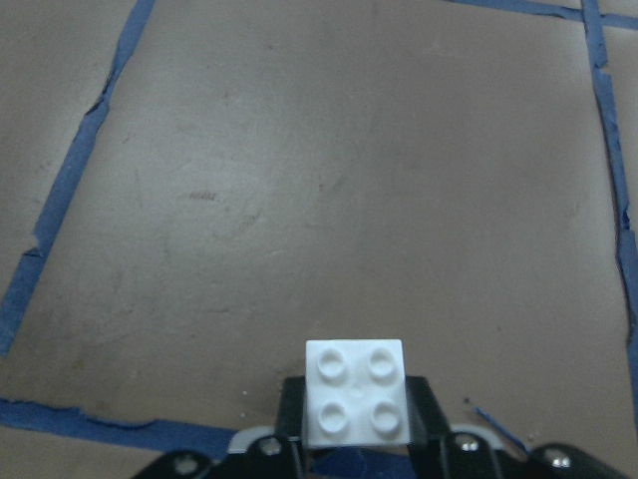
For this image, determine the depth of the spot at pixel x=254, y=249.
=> Around 0.189 m.
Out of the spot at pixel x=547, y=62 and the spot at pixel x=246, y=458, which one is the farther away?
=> The spot at pixel x=547, y=62.
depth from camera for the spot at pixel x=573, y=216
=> Around 0.202 m.
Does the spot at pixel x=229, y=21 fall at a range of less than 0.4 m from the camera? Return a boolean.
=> True
